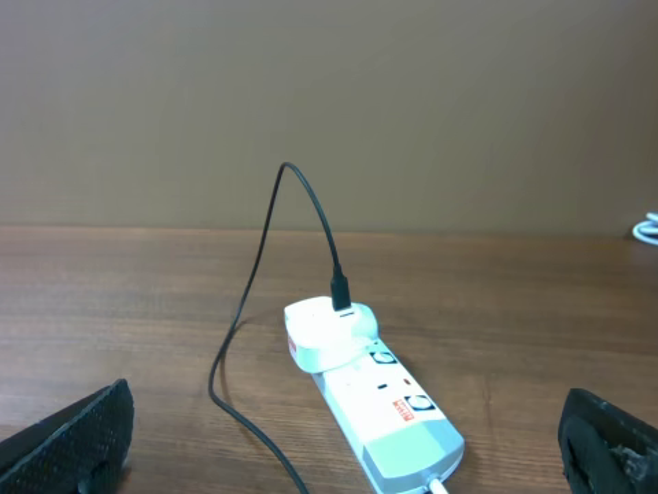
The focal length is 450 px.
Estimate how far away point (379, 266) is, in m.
0.55
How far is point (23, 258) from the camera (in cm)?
59.7
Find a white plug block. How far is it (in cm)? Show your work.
Location: (331, 335)
Endpoints: (288, 343), (374, 317)
Apparent span = √((374 − 288)² + (343 − 317)²) = 90 px
Actual span ≈ 7.1 cm
Distance = focal length × actual span / apparent span = 450 × 7.1 / 90 = 35.5 cm
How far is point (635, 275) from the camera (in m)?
0.52
